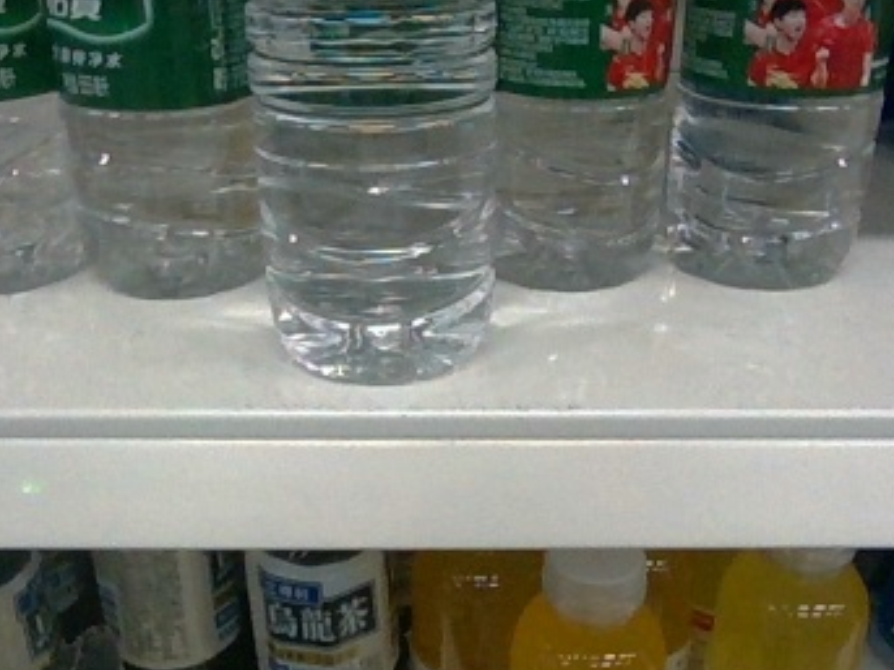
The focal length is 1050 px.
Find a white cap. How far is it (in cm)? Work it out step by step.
Pixel: (598, 585)
Edges: (546, 587), (645, 587)
Size in pixels = 645 - 546 = 99 px
Physical size ≈ 3.7 cm
Distance = focal length · physical size / size in pixels = 1050 · 3.7 / 99 = 39.2 cm
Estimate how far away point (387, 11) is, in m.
0.23
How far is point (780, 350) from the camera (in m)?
0.30
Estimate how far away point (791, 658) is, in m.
0.43
